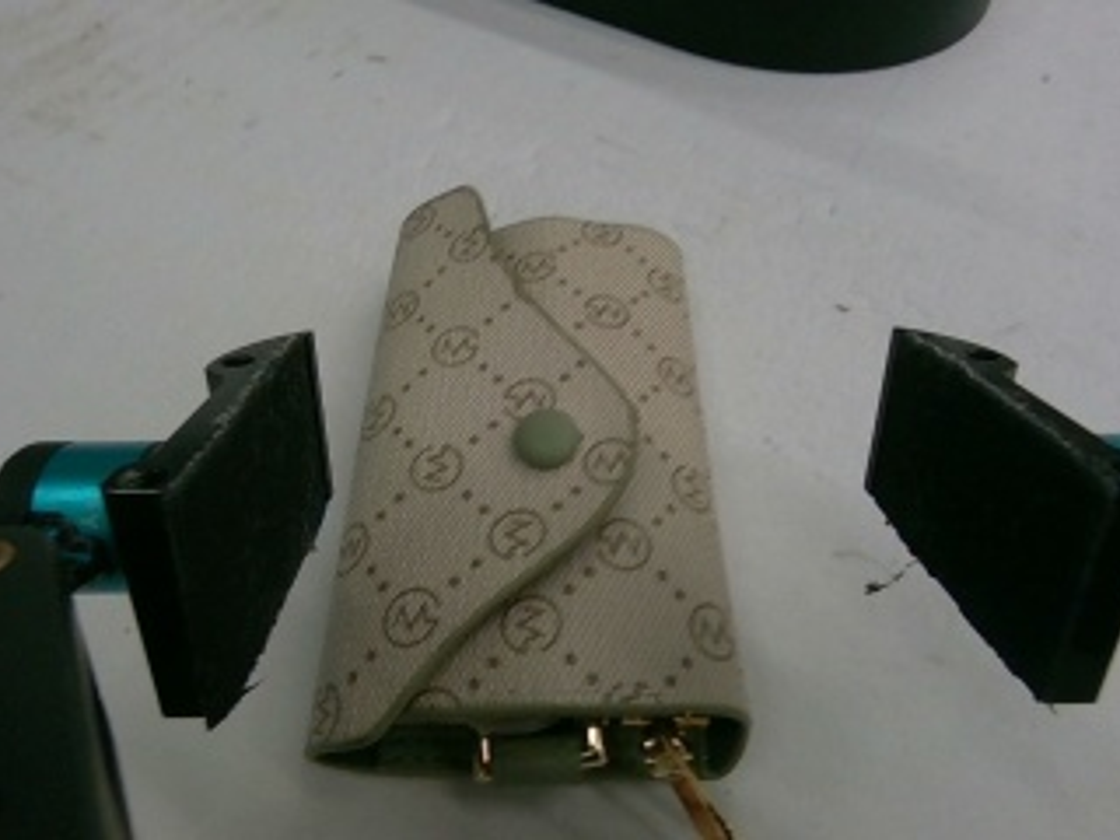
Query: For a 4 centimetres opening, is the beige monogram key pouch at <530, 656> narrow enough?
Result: nope
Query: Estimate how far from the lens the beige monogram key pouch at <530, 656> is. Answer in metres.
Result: approximately 0.102 metres
